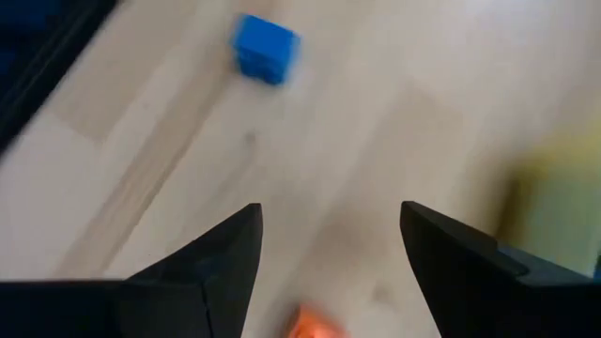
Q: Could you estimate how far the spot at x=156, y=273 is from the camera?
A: around 5.9 cm
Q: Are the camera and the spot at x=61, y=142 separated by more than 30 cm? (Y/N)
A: N
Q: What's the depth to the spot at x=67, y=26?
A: around 19.3 cm
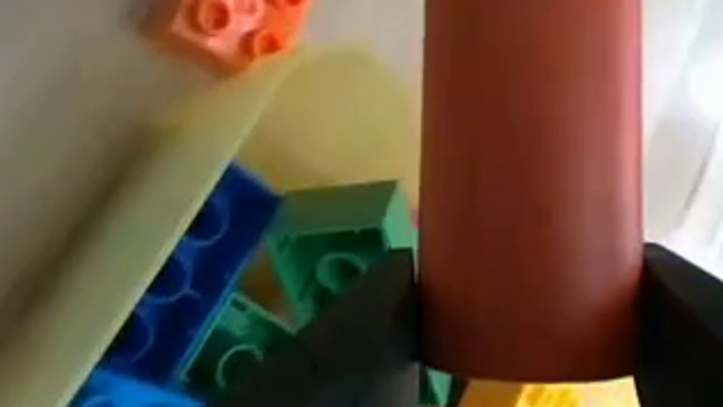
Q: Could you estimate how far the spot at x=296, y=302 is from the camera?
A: around 18.9 cm
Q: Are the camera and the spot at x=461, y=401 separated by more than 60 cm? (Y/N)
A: N
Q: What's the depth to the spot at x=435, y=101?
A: around 9.0 cm
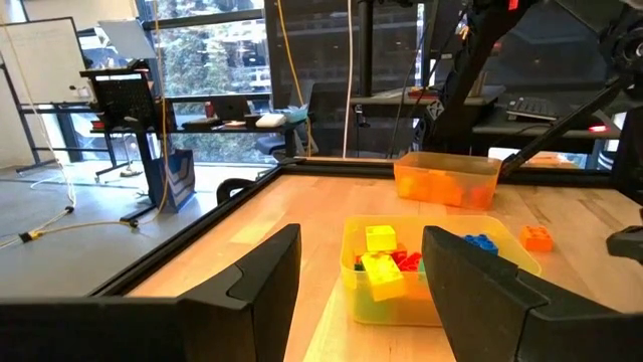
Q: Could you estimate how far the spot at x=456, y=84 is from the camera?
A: around 60.7 cm
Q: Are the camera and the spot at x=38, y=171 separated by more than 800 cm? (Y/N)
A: N
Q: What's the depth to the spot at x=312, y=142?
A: around 303.9 cm
